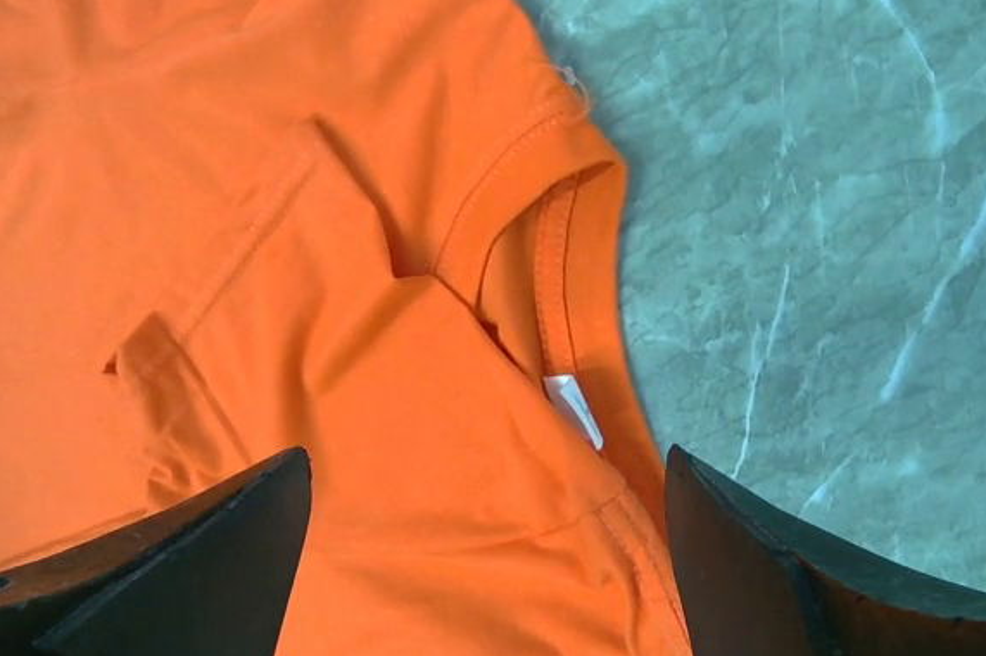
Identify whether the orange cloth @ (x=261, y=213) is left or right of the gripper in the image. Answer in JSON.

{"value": "left"}

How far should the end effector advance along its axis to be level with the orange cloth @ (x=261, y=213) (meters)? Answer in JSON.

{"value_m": 0.143}

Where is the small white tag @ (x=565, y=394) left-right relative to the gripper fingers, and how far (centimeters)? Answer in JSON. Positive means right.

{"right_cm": 2.5}

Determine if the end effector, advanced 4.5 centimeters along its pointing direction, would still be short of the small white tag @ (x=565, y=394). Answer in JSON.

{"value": true}

